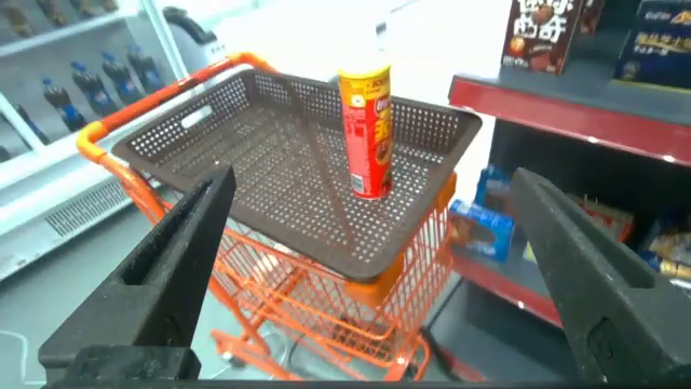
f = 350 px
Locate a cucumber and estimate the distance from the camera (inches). cucumber not visible
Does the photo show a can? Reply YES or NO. YES
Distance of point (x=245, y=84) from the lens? approximately 31.0 in
